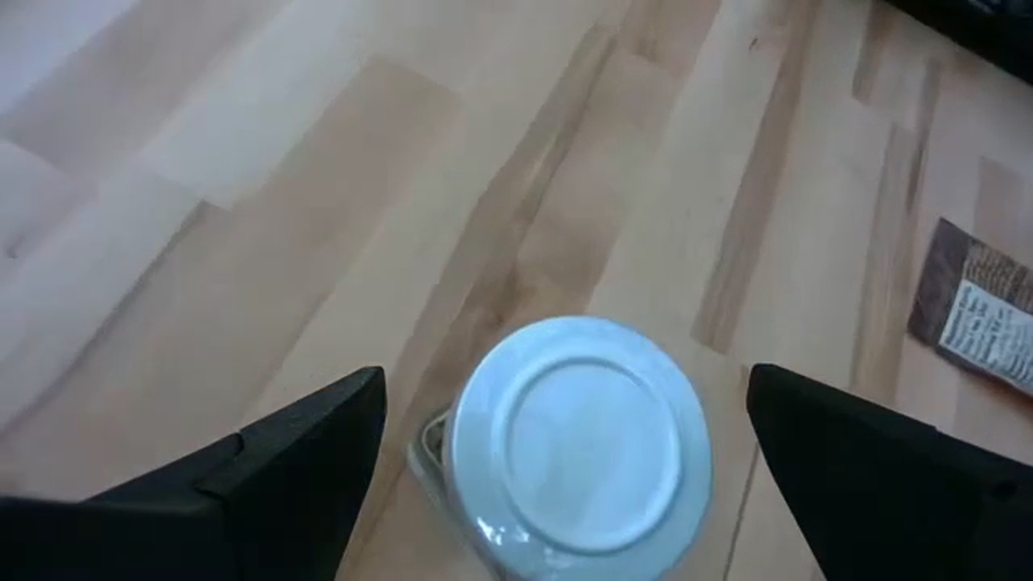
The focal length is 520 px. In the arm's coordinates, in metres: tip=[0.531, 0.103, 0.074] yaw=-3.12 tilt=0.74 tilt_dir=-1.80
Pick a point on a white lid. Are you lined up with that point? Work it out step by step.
White lid: pixel (583, 444)
Going straight down, the gripper lands at: (569, 386)
Gap right in the picture ~ -0.005 m (as if seen from straight overhead; perspective puts the point's pixel right of the landing spot)
Gap up in the picture ~ -0.014 m
Picture right, in the arm's axes = (cos(yaw), sin(yaw)) = (cos(-3.12), sin(-3.12)) = (-1.000, -0.022)
Picture up, in the arm's axes = (-sin(yaw), cos(yaw)) = (0.022, -1.000)
Move = gap right * picture right + gap up * picture up = -0.005 * (-1.000, -0.022) + (-0.014) * (0.022, -1.000) = (0.005, 0.014) m
Goal = tip + move = (0.531, 0.103) + (0.005, 0.014) = (0.536, 0.117) m
Distance to move = sqrt(0.005**2 + 0.014**2) = 0.015 m
Lined up (within 0.02 m)? 0.015 < 0.02, so yes
